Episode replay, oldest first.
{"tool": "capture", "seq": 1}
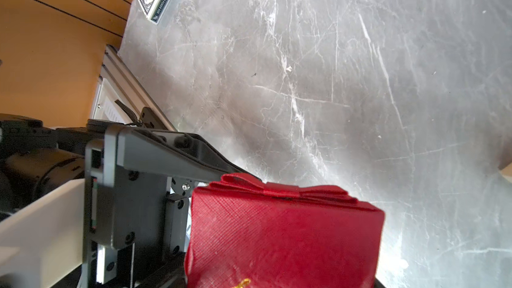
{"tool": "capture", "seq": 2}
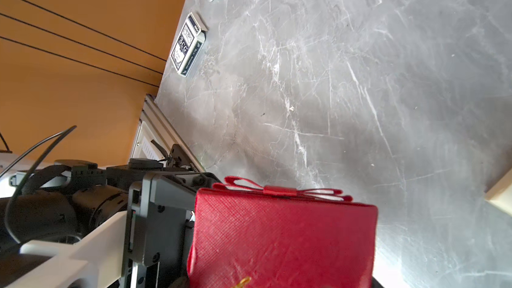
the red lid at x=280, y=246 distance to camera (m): 0.09
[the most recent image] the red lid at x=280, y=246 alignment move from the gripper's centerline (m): right 0.00, then up 0.02
